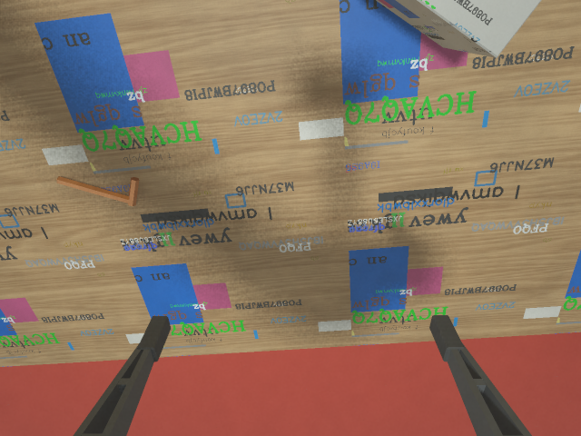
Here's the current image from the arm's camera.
**Question:** Along the approach direction, how far is the hex key @ (x=103, y=192) past the fingertips?
**Answer:** 16.2 cm.

**Question:** My fingers vs the hex key @ (x=103, y=192): how far apart, left to right?
**Answer:** 15.9 cm to the left.

**Question:** Does the TCP fall short of the spot at (x=83, y=45) after 41 cm along its heading?
**Answer:** No.

**Question:** What's the remaining forward stroke to the spot at (x=163, y=212)?
**Answer:** 16.7 cm.

**Question:** To line the hand up with the spot at (x=83, y=45), how far left or right, and how far up or down?
**Answer:** 14.8 cm to the left / 8.8 cm up.

**Question:** Moving forward 10 cm along where it's aimed, does the hand stay short of the spot at (x=64, y=123)?
**Answer:** Yes.

